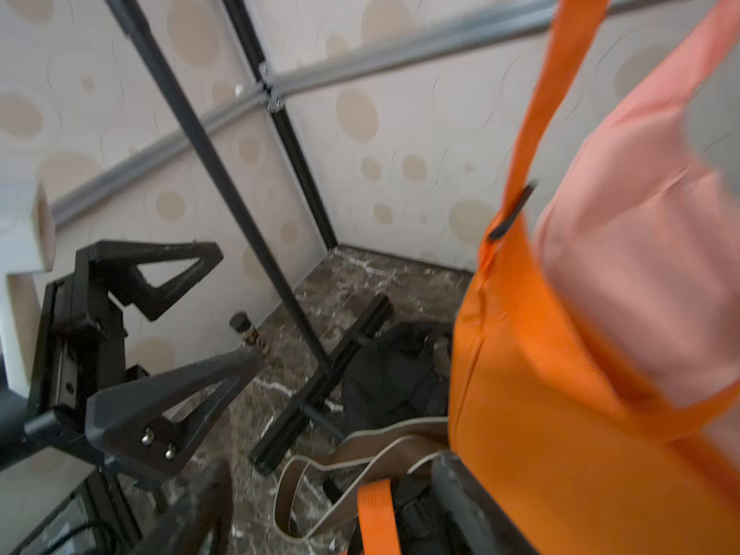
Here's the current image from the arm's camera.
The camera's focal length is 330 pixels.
Within the frame, could more equal-width items be lined up side by side to the left of the pink strap at <670, 86> than to its right?
1: no
2: yes
Answer:
2
Suppose the orange strap at <375, 504> were placed in the pink strap at <670, 86>'s spot. Would it appear larger in the camera image than it does now?
1: yes
2: no
Answer:
1
Which of the orange strap at <375, 504> or the pink strap at <670, 86> would come nearer the other if slid leftward in the camera's view?
1: the pink strap
2: the orange strap
Answer:
1
First claim: the pink strap at <670, 86> is nearer the camera than the orange strap at <375, 504>. Second claim: the orange strap at <375, 504> is nearer the camera than the pink strap at <670, 86>. Which is false, the second claim or the first claim?
1: the first claim
2: the second claim
Answer:
2
